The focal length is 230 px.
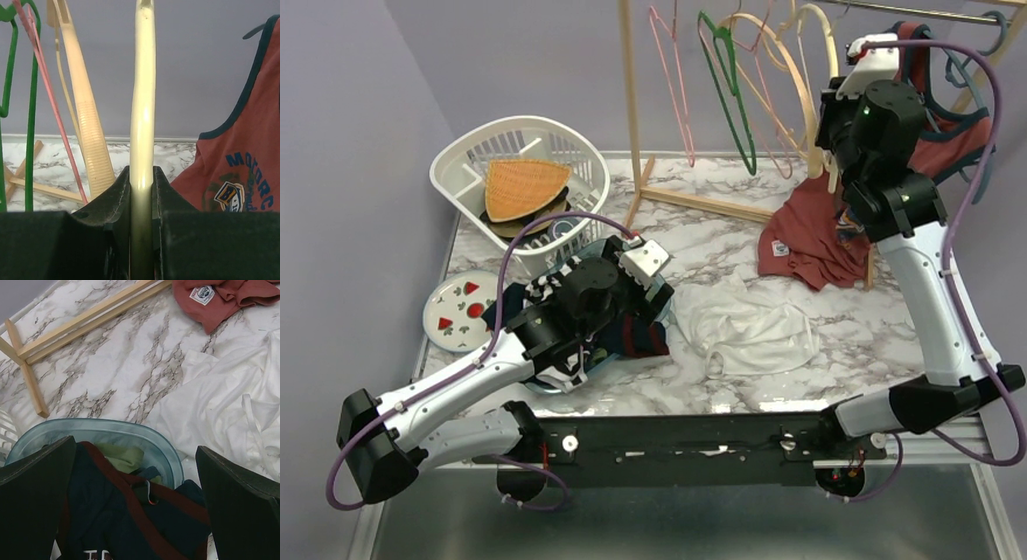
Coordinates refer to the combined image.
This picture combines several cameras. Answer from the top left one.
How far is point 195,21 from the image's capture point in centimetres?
44.4

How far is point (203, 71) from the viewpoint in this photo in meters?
0.540

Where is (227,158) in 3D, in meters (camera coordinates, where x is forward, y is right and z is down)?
(0.423, 0.166, 0.035)

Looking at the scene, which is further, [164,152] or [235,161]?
[164,152]

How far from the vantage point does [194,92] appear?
0.592 meters

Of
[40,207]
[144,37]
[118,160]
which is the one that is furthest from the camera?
[118,160]

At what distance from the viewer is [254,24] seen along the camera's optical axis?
1.460 ft

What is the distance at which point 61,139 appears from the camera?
2.356 ft

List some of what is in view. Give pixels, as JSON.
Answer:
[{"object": "pale cream hanger", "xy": [143, 105]}]

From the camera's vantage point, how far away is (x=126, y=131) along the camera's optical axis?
0.724 m

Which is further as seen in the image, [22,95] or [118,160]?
[118,160]

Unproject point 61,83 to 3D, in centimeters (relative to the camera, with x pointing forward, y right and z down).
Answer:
(56.8, -19.0, -13.8)

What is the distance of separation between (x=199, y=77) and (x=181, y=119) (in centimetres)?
15.8

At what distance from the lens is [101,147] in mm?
162

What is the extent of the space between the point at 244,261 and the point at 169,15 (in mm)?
482

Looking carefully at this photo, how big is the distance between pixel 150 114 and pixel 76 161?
0.589 m

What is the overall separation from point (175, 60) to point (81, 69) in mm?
386

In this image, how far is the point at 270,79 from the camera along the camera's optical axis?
0.299 metres
